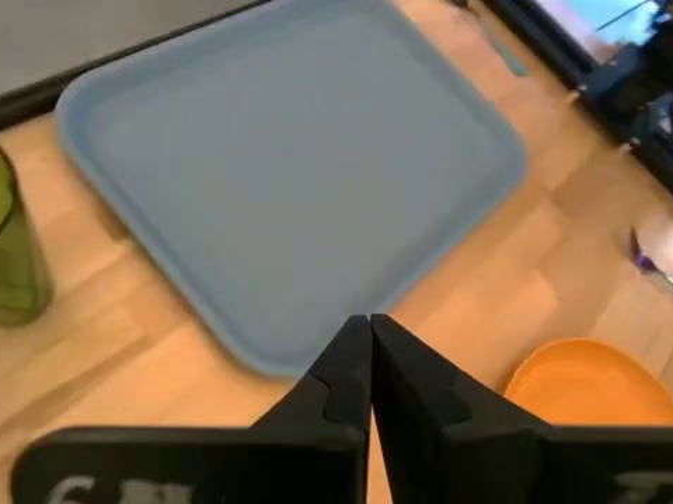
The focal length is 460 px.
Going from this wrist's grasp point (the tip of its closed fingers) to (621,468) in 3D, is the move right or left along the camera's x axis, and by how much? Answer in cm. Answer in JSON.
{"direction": "right", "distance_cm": 1.7}

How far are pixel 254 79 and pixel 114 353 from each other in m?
0.33

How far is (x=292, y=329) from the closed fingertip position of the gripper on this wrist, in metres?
0.31

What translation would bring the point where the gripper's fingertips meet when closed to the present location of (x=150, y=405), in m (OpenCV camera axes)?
(-0.154, 0.102, 0.243)

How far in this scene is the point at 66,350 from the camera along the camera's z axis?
1.137 ft

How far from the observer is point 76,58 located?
0.44 metres

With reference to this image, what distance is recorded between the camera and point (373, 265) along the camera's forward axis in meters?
0.47

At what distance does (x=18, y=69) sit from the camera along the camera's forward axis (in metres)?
0.41

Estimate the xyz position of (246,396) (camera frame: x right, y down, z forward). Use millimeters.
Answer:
(-76, 122, 379)

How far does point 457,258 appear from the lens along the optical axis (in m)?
0.51

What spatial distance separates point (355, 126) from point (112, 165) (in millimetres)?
264

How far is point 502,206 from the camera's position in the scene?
56.0 centimetres

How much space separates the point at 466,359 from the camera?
0.46 m

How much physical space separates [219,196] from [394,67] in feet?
0.99

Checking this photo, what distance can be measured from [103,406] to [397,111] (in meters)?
0.45

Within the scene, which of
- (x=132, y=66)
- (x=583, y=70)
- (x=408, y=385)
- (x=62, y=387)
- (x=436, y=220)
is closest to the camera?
(x=408, y=385)

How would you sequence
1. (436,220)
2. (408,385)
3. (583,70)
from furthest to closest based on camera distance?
(583,70) > (436,220) > (408,385)

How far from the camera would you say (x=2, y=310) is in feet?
0.97

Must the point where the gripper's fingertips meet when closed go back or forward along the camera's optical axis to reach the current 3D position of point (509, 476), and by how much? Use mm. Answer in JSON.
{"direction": "back", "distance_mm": 69}

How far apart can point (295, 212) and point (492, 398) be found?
0.40m

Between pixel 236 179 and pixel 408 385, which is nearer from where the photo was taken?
pixel 408 385

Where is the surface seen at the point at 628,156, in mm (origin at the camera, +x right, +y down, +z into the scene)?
(438, -144, 693)

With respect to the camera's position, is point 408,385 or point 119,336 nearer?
point 408,385

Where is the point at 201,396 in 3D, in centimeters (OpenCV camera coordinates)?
(-11.2, 11.9, 36.7)

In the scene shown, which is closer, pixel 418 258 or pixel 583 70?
pixel 418 258

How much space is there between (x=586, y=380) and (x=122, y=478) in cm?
55.1

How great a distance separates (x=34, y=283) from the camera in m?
0.30
